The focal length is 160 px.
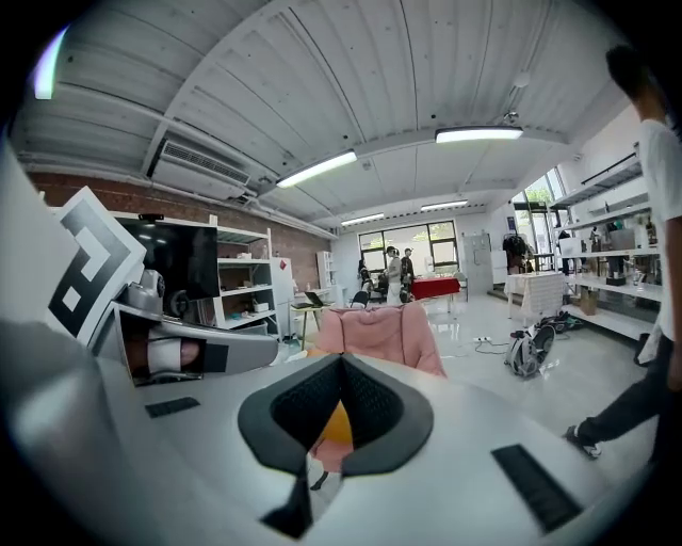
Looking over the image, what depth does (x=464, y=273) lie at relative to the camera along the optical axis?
428.2cm

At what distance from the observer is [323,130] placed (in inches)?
63.29

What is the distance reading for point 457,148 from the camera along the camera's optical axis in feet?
6.096

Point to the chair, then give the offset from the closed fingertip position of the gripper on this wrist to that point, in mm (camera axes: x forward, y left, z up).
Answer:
(378, 331), offset (786, -220, -272)

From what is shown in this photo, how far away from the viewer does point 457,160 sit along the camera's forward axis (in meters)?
2.158

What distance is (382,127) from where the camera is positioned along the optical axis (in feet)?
5.223

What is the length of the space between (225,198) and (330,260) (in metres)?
3.582

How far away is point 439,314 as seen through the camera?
10.245 ft

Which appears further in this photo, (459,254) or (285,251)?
(459,254)

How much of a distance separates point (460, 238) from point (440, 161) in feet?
9.739

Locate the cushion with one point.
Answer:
(337, 426)

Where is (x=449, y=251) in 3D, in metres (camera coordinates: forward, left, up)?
(4.475, -3.336, 0.737)

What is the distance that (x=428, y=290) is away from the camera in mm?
2766

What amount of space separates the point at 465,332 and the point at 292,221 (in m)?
4.097

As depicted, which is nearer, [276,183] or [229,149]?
[229,149]

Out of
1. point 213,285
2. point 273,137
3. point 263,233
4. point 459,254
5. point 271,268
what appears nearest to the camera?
point 213,285

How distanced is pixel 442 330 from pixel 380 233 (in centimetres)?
363.2

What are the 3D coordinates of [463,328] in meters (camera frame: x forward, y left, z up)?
(2.156, -1.928, -0.864)

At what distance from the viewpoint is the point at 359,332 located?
35.85 inches
